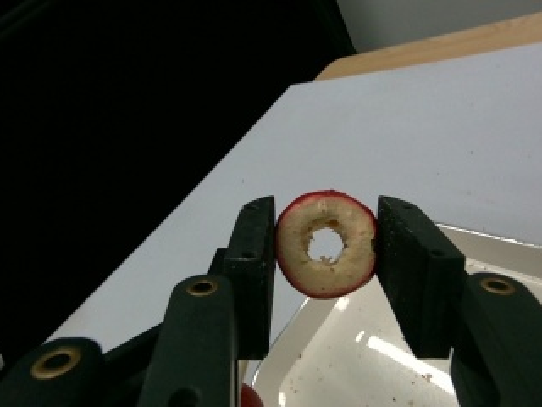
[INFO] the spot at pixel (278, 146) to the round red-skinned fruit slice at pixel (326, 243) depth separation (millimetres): 181
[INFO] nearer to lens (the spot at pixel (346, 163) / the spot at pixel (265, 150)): spot at pixel (346, 163)
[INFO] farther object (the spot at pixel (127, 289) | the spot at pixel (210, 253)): spot at pixel (127, 289)
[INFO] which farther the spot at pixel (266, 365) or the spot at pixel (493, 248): spot at pixel (266, 365)
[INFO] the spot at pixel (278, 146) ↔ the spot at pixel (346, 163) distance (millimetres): 140
